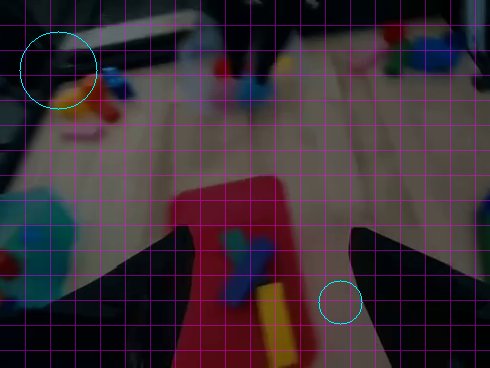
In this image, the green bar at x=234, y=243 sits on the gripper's left.
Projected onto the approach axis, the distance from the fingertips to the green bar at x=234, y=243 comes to twenty-three centimetres.
